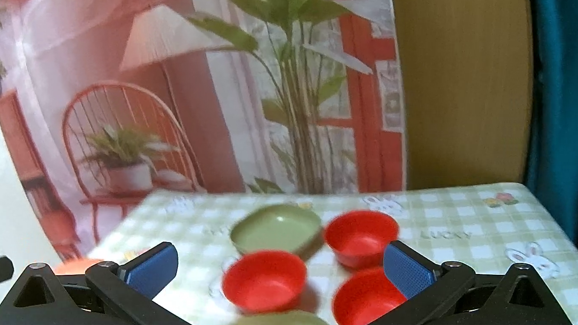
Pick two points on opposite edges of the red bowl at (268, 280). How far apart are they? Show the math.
Actual size ≈ 12.0 cm
Edge pixels: (222, 281), (305, 281)
Size in pixels = 305 - 222 = 83 px
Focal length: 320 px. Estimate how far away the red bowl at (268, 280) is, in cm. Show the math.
Distance from the camera = focal length * actual size / size in pixels = 320 * 12.0 / 83 = 46.3 cm
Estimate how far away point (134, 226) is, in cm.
70.4
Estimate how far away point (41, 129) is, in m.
0.79
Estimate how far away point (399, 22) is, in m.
0.57
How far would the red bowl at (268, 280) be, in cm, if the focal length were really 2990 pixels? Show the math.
Distance from the camera = focal length * actual size / size in pixels = 2990 * 12.0 / 83 = 432.3 cm
